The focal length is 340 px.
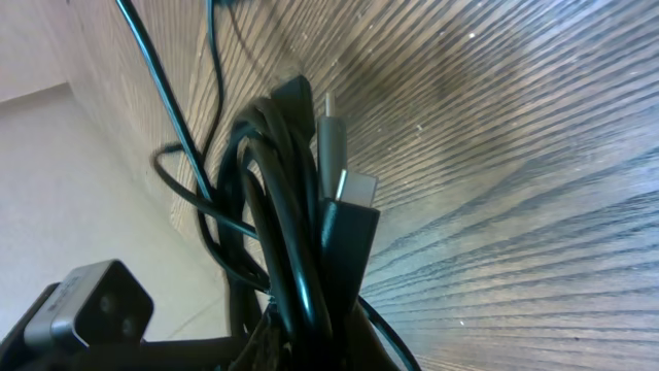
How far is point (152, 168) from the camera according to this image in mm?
605

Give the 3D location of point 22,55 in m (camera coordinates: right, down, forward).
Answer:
(-0.569, -0.240, 0.619)

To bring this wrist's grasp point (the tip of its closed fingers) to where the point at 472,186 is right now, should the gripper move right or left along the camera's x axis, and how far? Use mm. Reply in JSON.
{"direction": "right", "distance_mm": 61}

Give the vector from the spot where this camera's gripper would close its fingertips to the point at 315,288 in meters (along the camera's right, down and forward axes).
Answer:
(-0.002, -0.012, -0.022)

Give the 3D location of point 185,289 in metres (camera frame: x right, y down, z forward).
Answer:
(-0.338, 0.253, 0.798)

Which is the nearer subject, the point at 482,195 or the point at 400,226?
the point at 482,195

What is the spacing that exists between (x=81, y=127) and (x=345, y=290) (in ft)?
3.139

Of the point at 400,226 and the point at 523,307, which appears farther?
the point at 400,226

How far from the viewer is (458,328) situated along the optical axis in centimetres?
20.1

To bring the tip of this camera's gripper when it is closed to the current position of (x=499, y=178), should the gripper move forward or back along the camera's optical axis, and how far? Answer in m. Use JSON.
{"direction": "forward", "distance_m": 0.033}

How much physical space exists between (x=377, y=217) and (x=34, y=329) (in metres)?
0.161

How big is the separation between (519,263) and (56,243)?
90.0 centimetres

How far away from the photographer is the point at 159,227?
2.675 feet

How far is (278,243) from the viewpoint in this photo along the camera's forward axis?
0.081 m

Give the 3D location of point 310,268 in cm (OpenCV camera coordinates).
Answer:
(-0.4, 1.9, 7.5)

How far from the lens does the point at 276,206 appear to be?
8.1cm

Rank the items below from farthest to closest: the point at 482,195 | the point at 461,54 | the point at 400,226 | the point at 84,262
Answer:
the point at 84,262, the point at 400,226, the point at 482,195, the point at 461,54

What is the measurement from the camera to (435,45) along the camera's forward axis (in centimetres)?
11.7

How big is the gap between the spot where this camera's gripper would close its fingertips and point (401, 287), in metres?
0.141

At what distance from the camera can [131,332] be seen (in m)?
0.167

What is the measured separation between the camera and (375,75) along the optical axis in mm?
142

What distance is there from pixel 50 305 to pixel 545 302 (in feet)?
0.736

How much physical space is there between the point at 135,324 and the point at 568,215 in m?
0.201

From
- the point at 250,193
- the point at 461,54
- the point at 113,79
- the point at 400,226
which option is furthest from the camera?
the point at 113,79

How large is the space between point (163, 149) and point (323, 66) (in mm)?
392

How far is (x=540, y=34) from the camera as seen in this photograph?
9.4cm

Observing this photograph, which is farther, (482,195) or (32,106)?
(32,106)
